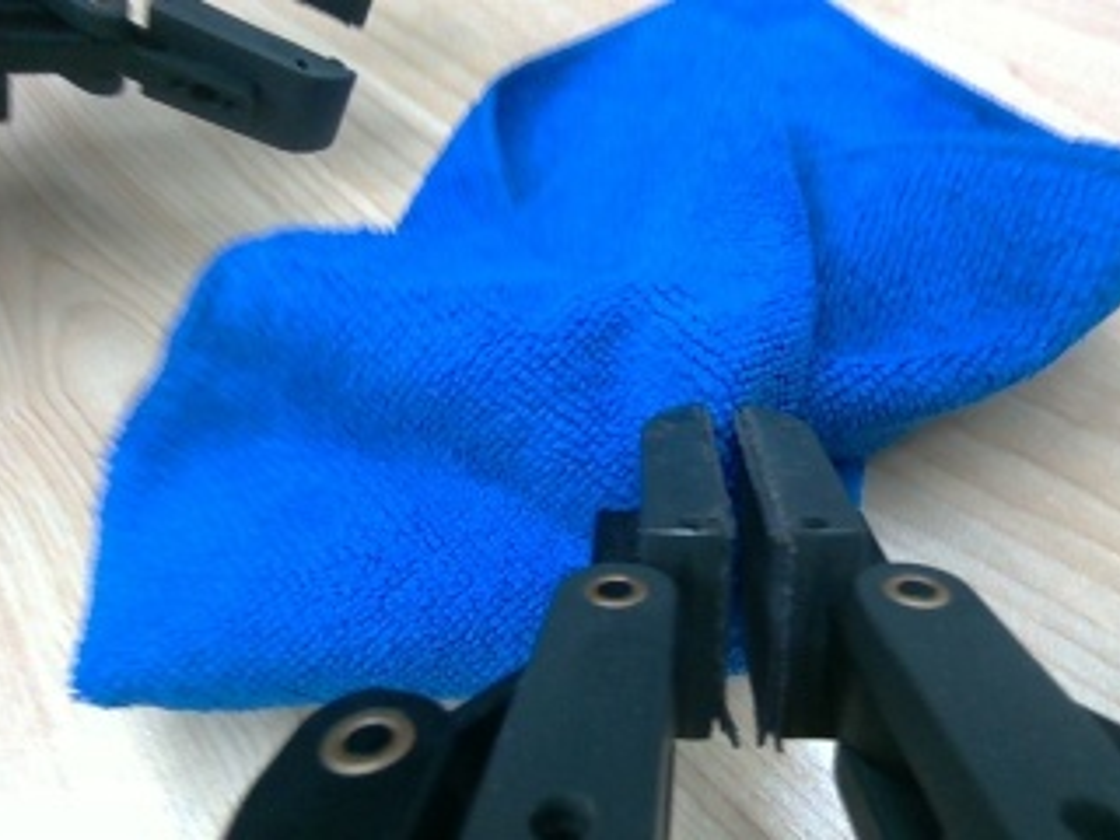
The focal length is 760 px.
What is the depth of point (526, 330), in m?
0.13
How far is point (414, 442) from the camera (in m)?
0.14
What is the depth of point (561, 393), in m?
0.12
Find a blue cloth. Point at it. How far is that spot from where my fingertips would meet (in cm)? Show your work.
Where the fingertips would meet: pixel (713, 463), depth ≈ 11.2 cm
Blue cloth: pixel (351, 516), depth ≈ 13.7 cm
Ahead = object depth − fingertip depth = 13.7 − 11.2 = 2.5 cm
Right of the fingertips ≈ -6.3 cm
Down from the fingertips ≈ 1.1 cm
Straight-line distance = √(ahead² + right² + down²) = √(2.5² + (-6.3)² + 1.1²) = 6.9 cm
